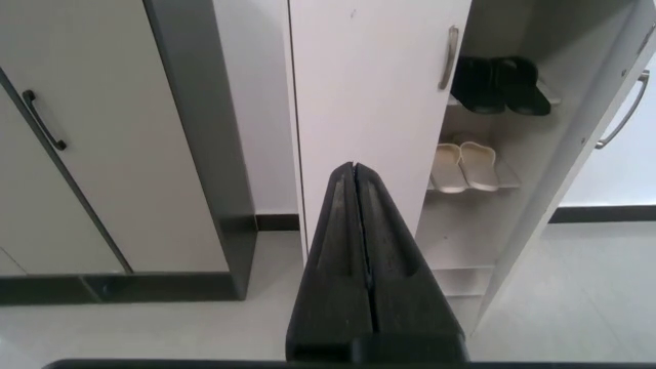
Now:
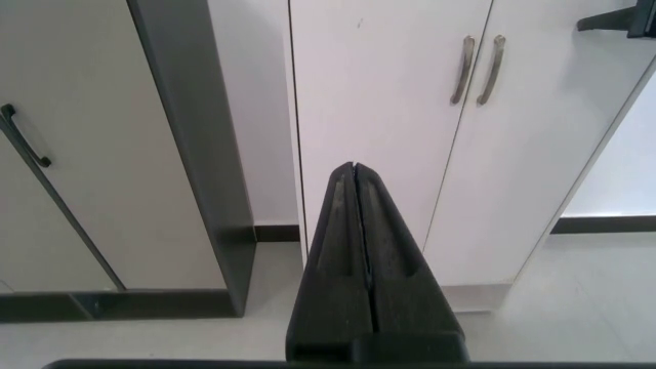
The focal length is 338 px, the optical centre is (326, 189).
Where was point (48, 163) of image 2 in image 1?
[64, 146]
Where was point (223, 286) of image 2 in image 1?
[227, 269]
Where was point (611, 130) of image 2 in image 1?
[590, 116]
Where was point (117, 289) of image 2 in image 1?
[125, 272]
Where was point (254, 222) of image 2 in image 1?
[256, 211]
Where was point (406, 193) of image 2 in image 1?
[398, 177]
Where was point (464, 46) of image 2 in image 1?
[449, 36]
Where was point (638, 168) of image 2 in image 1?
[627, 159]
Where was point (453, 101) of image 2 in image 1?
[440, 88]
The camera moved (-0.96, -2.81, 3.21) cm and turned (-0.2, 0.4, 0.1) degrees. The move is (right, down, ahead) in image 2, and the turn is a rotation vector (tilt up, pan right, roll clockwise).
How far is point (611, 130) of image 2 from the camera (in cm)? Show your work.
Same point in image 1: (590, 116)
Lens distortion: small
Without the rotation = (590, 116) rotated by (0.2, -0.4, -0.1) degrees = (586, 115)
Parallax in x = 586 - 611 = -25 px
Pixels from centre = 586 - 326 = 260 px
Depth = (focal length * move right - pixels from centre * move ahead) / parallax = (338 * (-0.96) - 260 * 3.21) / (-25) = (-324.48 - 834.6) / (-25) = -1159.08 / (-25) = 46.4 cm
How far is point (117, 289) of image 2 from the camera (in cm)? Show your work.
Same point in image 1: (125, 272)
Lens distortion: small
Without the rotation = (125, 272) rotated by (0.2, -0.4, -0.1) degrees = (122, 271)
Parallax in y = 271 - 289 = -18 px
Pixels from centre = 271 - 189 = 82 px
Depth = (focal length * move down - pixels from centre * move ahead) / parallax = (338 * (-2.81) - 82 * 3.21) / (-18) = (-949.78 - 263.22) / (-18) = -1213 / (-18) = 67.4 cm
